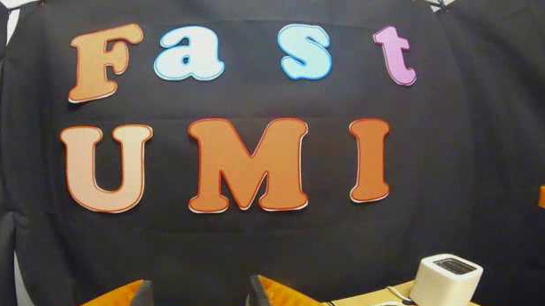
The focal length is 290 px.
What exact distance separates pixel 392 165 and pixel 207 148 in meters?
0.632

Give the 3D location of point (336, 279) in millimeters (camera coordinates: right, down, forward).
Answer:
(250, 495, 899)

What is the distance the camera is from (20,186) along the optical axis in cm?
67.8

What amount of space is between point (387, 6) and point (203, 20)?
0.792 metres

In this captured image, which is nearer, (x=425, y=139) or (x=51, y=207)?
(x=51, y=207)

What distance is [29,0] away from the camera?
73.2cm

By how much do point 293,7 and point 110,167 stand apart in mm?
903

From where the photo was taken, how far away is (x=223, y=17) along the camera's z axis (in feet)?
2.858

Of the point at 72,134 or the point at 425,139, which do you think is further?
the point at 425,139

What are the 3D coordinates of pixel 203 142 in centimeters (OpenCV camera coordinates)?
(-20.2, -3.4, 81.8)

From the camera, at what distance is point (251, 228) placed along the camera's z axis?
2.806 ft

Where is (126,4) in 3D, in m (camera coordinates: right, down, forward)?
(-0.488, -0.615, 0.796)

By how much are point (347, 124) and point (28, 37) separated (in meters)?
1.238

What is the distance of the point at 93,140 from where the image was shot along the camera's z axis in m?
0.753

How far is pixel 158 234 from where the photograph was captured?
2.601ft

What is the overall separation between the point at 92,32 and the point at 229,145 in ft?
2.195

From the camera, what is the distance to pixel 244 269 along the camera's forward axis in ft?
2.784

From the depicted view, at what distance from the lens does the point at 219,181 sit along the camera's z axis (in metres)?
0.834

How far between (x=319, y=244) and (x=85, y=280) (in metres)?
0.816

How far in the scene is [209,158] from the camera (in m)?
0.824
